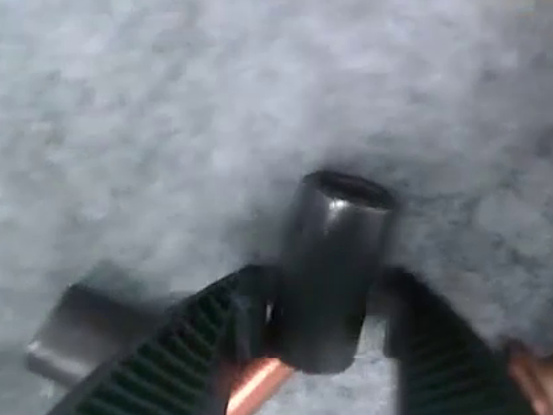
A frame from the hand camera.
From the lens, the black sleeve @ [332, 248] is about 10.0 cm away.
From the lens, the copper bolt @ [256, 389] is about 12.2 cm away.
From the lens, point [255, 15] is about 10.8 cm away.
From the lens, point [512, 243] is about 11.7 cm away.
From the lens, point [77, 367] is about 11.5 cm away.
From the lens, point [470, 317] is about 12.4 cm away.
